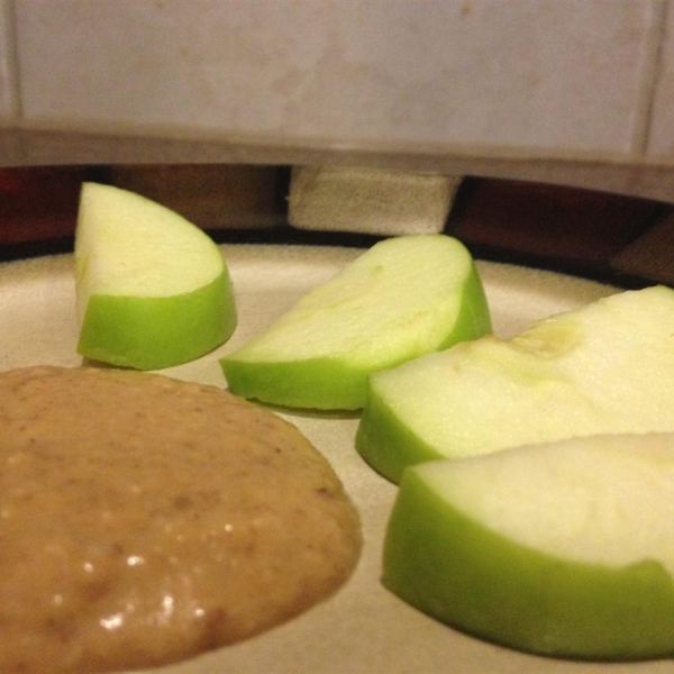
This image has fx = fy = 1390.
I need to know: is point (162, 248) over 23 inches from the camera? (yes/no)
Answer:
no
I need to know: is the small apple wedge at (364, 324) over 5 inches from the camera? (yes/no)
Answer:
yes
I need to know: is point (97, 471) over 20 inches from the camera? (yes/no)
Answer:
no
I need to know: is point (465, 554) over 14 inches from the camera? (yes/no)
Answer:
no
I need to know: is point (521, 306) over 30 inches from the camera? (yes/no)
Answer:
no
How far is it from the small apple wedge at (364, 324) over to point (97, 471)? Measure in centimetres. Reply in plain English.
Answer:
The distance of the small apple wedge at (364, 324) from point (97, 471) is about 6.5 centimetres.
